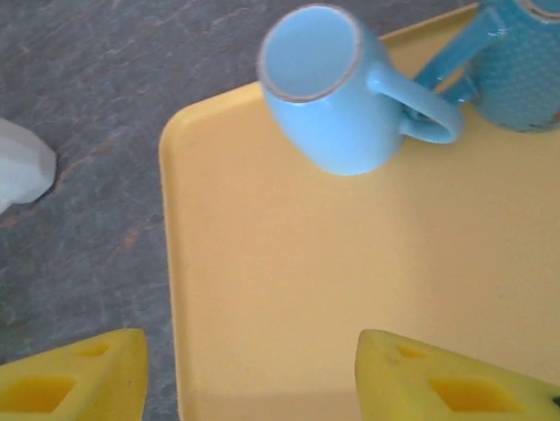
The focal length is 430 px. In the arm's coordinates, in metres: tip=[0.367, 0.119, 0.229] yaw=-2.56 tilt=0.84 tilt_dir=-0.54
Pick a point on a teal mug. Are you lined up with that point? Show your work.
Teal mug: at (546, 47)
Going straight down, the gripper lands at: (396, 324)
Gap right in the image ≈ 0.089 m
Gap up in the image ≈ 0.121 m
Image right, in the arm's axes = (cos(yaw), sin(yaw)) = (cos(-2.56), sin(-2.56)) = (-0.836, -0.549)
Image up, in the arm's axes = (-sin(yaw), cos(yaw)) = (0.549, -0.836)
Move = gap right × image right + gap up × image up = 0.089 × (-0.836, -0.549) + 0.121 × (0.549, -0.836) = (-0.008, -0.150) m
Goal = tip + move = (0.367, 0.119) + (-0.008, -0.150) = (0.359, -0.031) m
Distance to move = √((-0.008)² + (-0.150)²) = 0.150 m
Lined up (within 0.02 m)? 0.150 ≥ 0.02, so no
